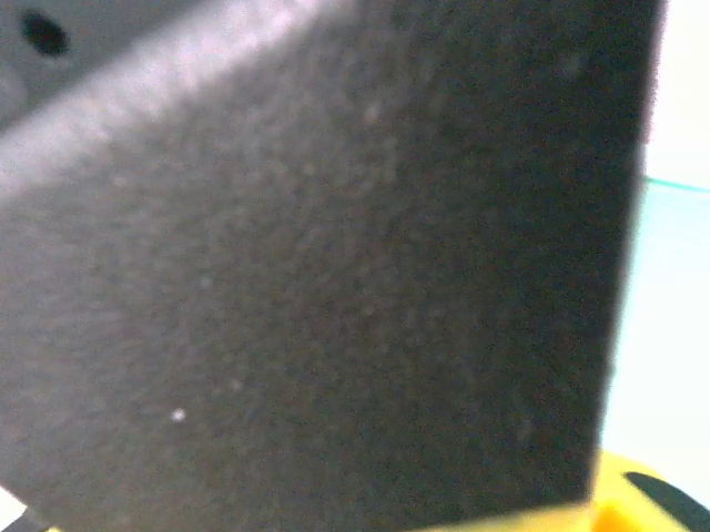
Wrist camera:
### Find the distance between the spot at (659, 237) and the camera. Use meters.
0.182 meters

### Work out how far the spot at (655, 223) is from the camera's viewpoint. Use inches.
7.4 inches

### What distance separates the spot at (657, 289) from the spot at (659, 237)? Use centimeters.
2.9 centimeters

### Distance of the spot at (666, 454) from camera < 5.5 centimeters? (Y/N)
N

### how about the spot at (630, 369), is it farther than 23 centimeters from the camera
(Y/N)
N

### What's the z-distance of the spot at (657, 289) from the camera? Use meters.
0.166 meters

